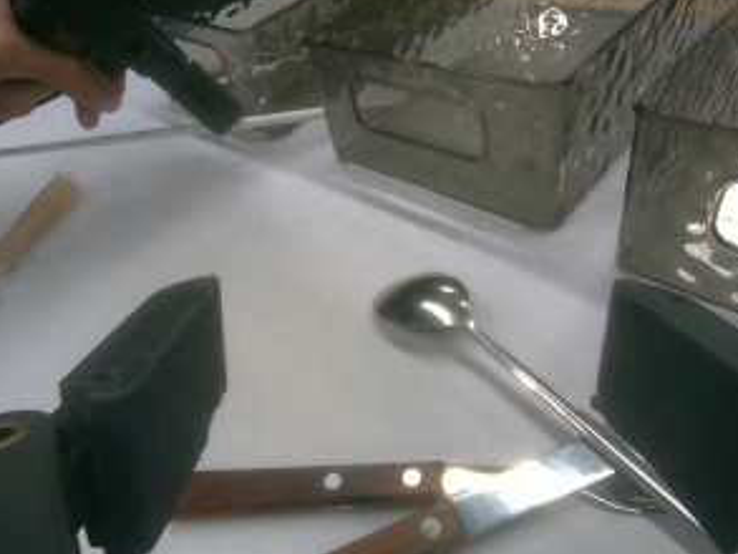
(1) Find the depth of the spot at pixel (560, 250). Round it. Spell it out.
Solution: Twenty-six centimetres
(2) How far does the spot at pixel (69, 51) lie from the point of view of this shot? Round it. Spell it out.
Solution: Twenty-seven centimetres
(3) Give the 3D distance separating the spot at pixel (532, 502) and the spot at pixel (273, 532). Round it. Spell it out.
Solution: Nine centimetres
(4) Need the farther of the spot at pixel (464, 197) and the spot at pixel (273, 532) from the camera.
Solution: The spot at pixel (464, 197)
